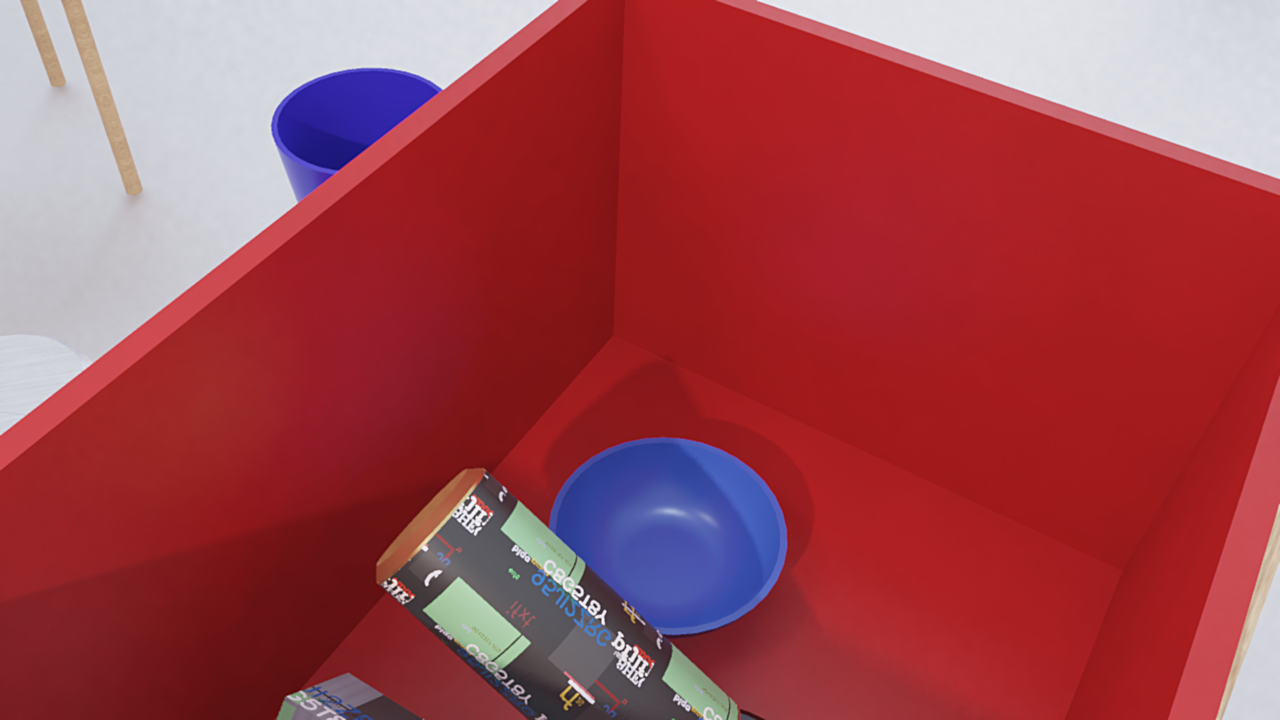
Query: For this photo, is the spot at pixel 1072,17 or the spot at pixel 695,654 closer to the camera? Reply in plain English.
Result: Between the spot at pixel 695,654 and the spot at pixel 1072,17, the nearer to the camera turns out to be the spot at pixel 695,654.
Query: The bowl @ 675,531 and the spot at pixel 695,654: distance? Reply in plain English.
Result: Straight-line distance, the bowl @ 675,531 to the spot at pixel 695,654: 2.5 inches.
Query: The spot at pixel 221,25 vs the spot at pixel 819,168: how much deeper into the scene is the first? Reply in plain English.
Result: Along the optical axis, the spot at pixel 221,25 lies beyond the spot at pixel 819,168 by 75.9 inches.
